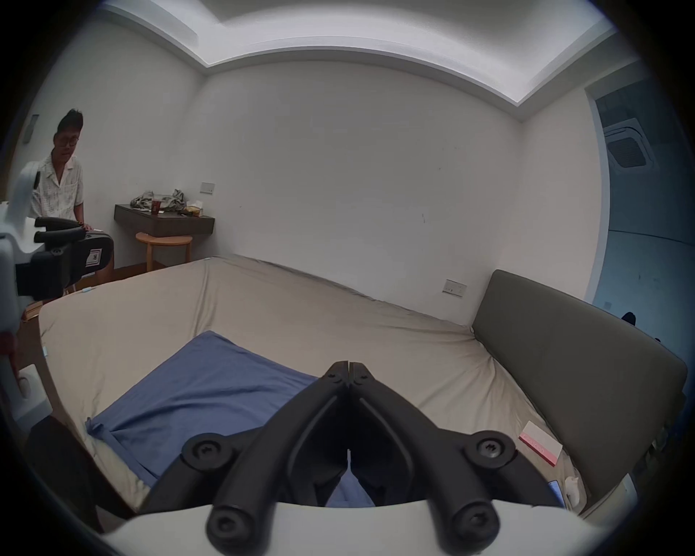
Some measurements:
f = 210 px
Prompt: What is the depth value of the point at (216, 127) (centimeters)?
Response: 130.5 cm.

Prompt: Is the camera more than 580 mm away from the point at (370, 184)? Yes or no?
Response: Yes.

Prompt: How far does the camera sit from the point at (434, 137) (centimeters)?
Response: 117.2 cm.

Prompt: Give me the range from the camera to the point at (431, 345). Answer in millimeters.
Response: 970 mm.

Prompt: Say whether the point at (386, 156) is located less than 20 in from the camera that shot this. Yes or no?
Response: No.

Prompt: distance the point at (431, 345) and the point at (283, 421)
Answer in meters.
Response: 1.057 m.

